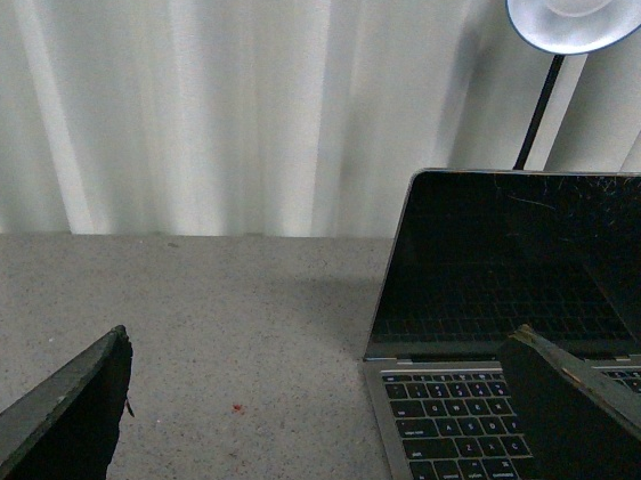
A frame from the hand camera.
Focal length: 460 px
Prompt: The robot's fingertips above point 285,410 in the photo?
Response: Yes

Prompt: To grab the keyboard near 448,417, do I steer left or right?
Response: Right

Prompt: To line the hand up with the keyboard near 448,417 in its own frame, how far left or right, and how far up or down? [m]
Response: Right 0.135m / down 0.241m

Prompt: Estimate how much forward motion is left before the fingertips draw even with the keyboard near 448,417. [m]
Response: About 0.177m

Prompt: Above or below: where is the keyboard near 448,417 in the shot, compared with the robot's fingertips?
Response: Below

